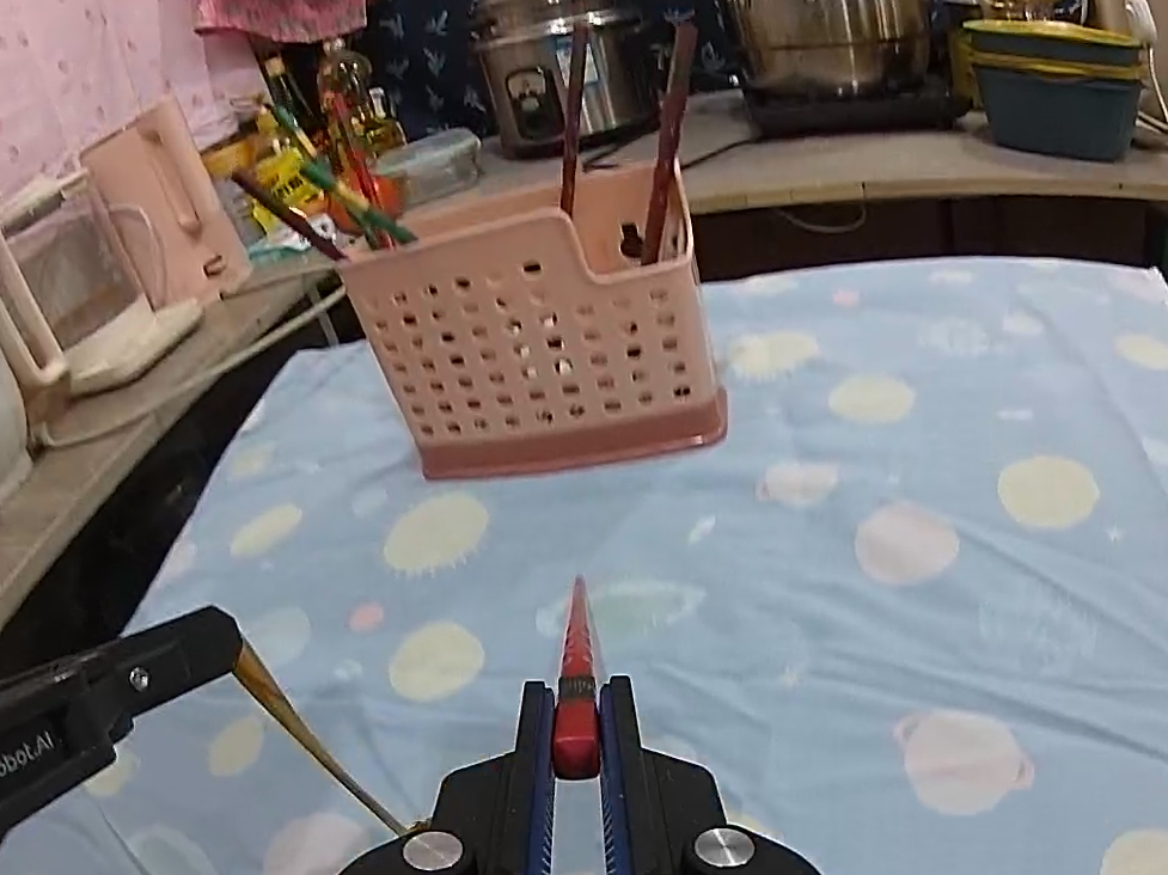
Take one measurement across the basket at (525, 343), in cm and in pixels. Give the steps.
True size ≈ 15.9 cm
Edges: (508, 194), (560, 469)
Apparent size = √((560 − 508)² + (469 − 194)²) = 280 px
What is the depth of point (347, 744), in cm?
30.0
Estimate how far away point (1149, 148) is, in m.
0.61
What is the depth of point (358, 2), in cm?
98.8
